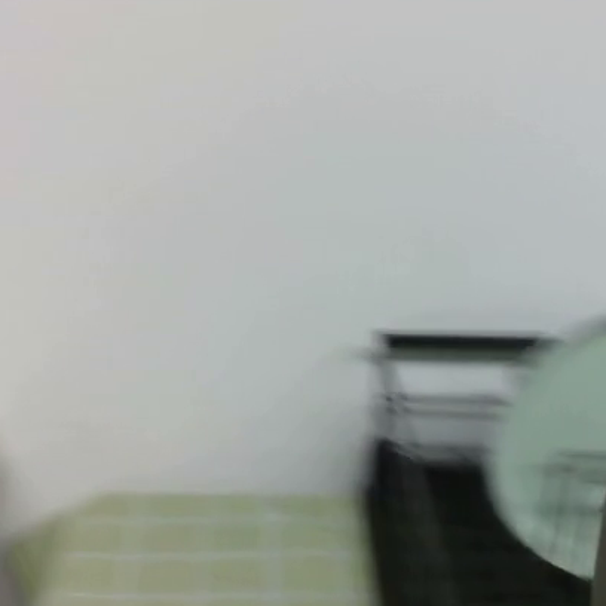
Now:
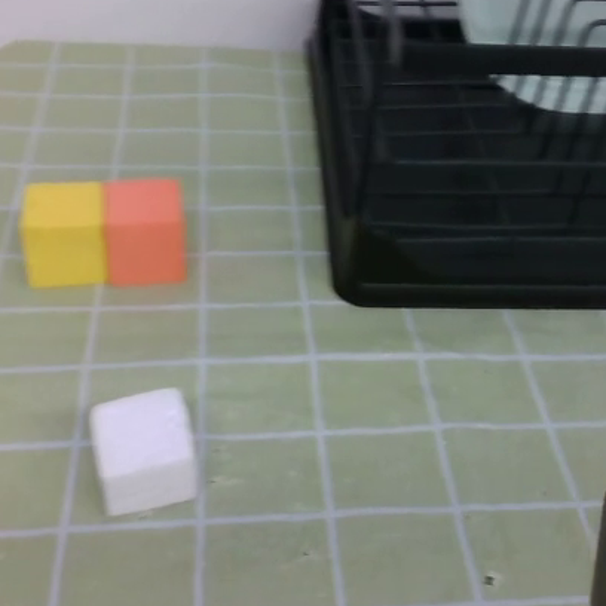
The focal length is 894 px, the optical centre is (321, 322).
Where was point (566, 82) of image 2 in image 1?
[591, 549]
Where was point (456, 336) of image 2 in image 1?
out of view
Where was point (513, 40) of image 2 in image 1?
[543, 513]
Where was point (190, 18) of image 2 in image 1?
[261, 473]
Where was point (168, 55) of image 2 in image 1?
[241, 506]
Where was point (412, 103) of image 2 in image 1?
[458, 567]
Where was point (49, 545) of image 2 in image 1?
out of view
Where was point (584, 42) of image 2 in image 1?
out of view
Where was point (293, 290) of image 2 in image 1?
out of view
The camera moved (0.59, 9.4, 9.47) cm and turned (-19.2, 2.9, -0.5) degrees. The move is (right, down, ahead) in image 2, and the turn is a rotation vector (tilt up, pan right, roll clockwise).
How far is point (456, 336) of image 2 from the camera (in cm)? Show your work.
Match in image 1: out of view, so can't triangulate
Depth ~ 44.2 cm
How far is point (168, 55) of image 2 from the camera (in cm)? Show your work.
Match in image 1: (241, 506)
Lens distortion: small
With the camera's turn undone = (241, 506) rotated by (19.2, -2.9, 0.5) degrees = (196, 202)
Shift in y = 202 - 55 = 147 px
Pixels from centre = 202 - 322 = -120 px
Depth = (focal length * move down - pixels from centre * move ahead) / shift = (894 * 9.4 - (-120) * 9.47) / 147 = (8403.6 - (-1136.4)) / 147 = 9540 / 147 = 64.9 cm
